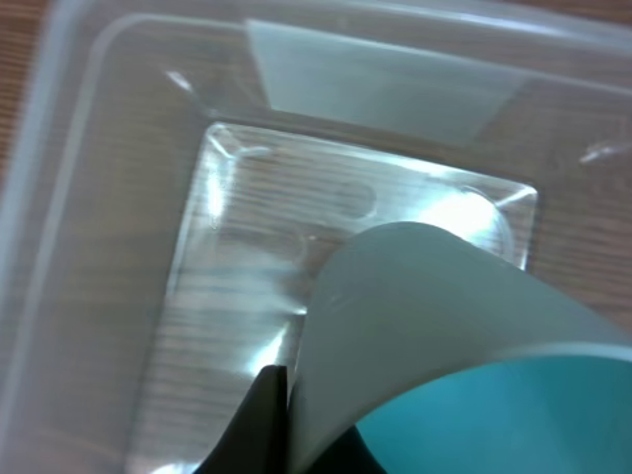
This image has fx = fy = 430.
From the lens, the point at (125, 279) is about 212 mm away.
From the lens, the point at (196, 287) is about 209 mm away.
Along the camera's viewing axis, the point at (169, 207) is 213 mm out.
The range from the camera to the point at (124, 111) is 217 mm.
